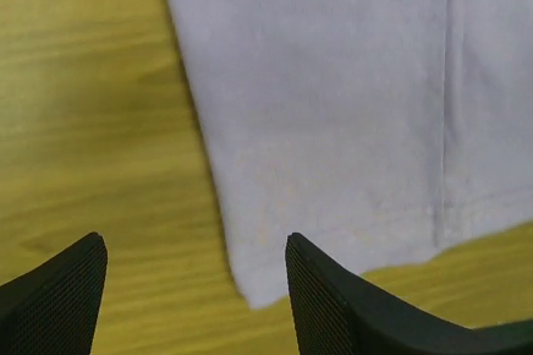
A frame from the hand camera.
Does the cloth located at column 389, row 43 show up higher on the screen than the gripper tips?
Yes.

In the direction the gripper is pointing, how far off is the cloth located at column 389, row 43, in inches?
Around 3.4 in to go.

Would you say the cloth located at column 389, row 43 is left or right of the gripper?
Confirmed: right.

